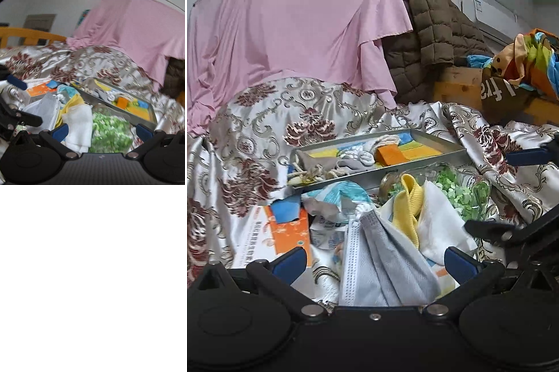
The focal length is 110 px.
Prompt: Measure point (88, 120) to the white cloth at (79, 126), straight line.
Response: Close to 2.2 centimetres.

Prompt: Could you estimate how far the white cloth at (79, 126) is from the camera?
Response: The white cloth at (79, 126) sits about 20.3 centimetres away.

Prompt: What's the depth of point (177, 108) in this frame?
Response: 39.2 centimetres, roughly.

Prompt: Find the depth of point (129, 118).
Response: I'd say 32.2 centimetres.

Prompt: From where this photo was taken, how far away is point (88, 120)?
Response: Depth: 20.3 centimetres.

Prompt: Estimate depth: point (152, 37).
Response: Point (152, 37) sits about 90.9 centimetres away.

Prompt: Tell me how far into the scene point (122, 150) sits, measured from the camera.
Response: 20.3 centimetres, roughly.

